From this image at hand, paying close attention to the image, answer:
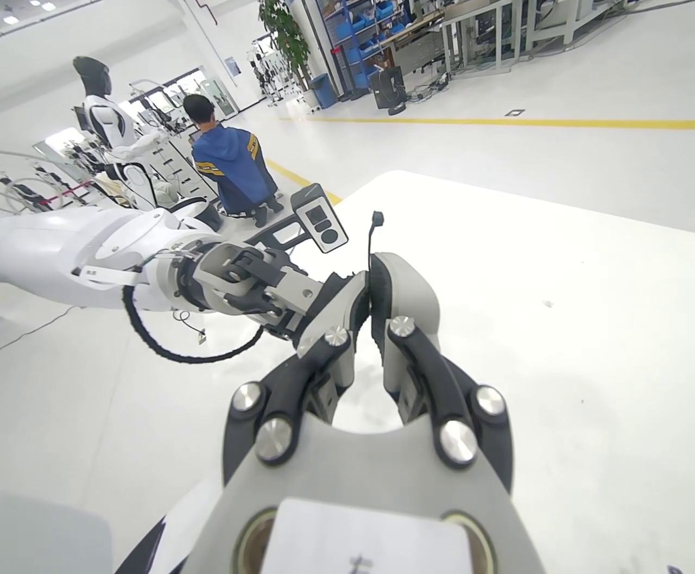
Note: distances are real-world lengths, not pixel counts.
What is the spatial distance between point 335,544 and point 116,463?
1.93 m

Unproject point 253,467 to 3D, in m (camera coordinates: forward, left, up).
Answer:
(0.055, 0.026, -0.045)

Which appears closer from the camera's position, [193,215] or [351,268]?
[351,268]

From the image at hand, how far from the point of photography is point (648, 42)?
6.893 feet

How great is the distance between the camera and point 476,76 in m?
3.08

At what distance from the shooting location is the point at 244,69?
5194 mm

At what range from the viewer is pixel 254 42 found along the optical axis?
16.158ft

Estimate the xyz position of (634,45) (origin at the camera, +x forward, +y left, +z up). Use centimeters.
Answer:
(215.1, -239.6, 200.6)

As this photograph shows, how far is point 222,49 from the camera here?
489.5cm

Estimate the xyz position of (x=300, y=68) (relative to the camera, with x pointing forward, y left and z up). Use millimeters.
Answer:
(4595, 1294, 3793)

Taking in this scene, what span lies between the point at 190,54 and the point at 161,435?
6.83 meters

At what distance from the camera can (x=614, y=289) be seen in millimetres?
275

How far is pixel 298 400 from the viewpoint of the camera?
2.62 inches

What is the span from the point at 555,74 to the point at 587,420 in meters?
3.31

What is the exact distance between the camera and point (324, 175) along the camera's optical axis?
2.70 metres

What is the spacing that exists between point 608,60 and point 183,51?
22.541 feet

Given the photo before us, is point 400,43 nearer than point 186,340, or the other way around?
point 186,340

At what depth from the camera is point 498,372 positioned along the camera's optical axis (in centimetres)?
26.0

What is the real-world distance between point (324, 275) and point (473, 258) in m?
0.27

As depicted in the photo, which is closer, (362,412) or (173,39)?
(362,412)

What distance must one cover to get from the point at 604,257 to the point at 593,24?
4380 mm

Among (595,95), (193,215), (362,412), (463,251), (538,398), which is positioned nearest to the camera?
(538,398)

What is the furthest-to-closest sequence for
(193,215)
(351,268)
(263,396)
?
(193,215) → (351,268) → (263,396)
